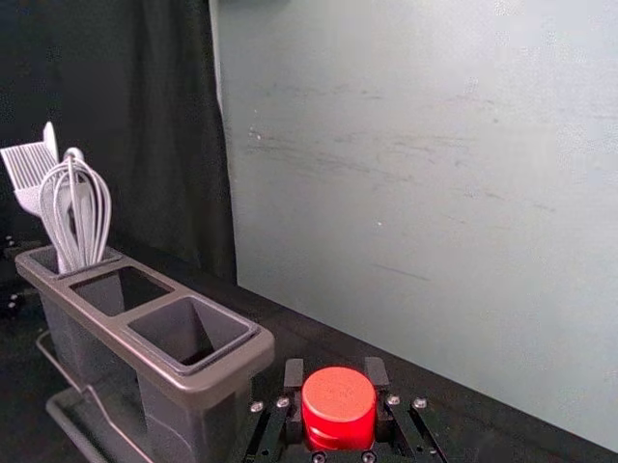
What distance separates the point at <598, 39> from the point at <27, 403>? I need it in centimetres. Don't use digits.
seventy-seven centimetres
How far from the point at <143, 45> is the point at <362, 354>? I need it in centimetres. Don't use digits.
seventy-six centimetres
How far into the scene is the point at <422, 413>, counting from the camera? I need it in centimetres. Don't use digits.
thirteen centimetres
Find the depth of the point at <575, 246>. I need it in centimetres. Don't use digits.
fifty-five centimetres
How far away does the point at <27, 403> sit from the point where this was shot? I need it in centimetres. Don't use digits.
thirty-seven centimetres
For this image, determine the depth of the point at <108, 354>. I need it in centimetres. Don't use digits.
thirty-one centimetres
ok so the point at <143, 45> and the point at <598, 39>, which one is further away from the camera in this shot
the point at <143, 45>
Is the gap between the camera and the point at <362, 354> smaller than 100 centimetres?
yes
